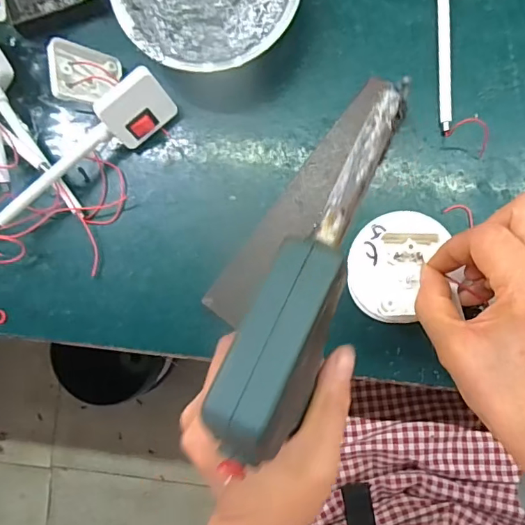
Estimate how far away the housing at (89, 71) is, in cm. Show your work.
Opposite edges: (48, 71), (122, 71)
Actual size ~ 5.2 cm
Size in the image = 122 - 48 = 74 px
Focal length ~ 480 px
Distance from the camera = focal length * actual size / size in the image = 480 * 5.2 / 74 = 33.7 cm
